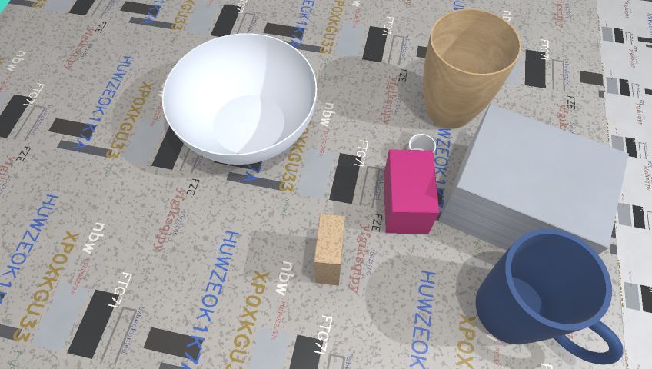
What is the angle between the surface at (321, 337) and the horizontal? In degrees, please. 0
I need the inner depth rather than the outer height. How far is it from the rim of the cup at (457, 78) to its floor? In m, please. 0.116
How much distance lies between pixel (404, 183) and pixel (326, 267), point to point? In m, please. 0.119
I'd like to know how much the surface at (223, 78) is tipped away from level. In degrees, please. 46
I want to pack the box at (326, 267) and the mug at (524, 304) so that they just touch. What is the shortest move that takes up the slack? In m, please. 0.136
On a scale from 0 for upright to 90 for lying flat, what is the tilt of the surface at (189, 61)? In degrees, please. 8
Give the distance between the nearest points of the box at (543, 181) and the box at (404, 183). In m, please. 0.012
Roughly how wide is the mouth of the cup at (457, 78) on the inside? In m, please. 0.090
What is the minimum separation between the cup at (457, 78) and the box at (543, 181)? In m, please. 0.011
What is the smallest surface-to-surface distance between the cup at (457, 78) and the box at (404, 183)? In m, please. 0.061
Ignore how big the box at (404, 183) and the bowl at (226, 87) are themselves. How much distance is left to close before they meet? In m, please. 0.092
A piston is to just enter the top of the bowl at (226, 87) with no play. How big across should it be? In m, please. 0.168
